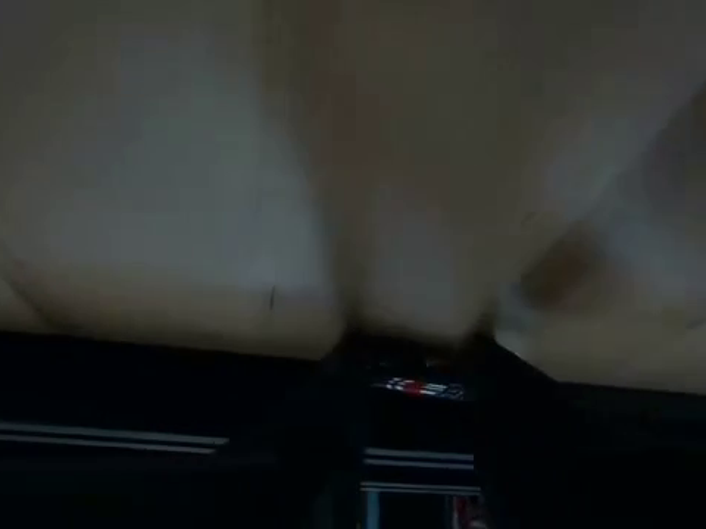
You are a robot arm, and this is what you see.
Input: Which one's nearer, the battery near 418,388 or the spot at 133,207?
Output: spot at 133,207
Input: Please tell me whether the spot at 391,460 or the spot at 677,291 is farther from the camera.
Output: spot at 391,460
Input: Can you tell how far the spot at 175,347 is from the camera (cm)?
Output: 11.7
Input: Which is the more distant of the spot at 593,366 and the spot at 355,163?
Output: spot at 593,366
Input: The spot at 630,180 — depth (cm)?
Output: 6.1
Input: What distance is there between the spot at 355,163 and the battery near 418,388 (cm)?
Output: 6.5
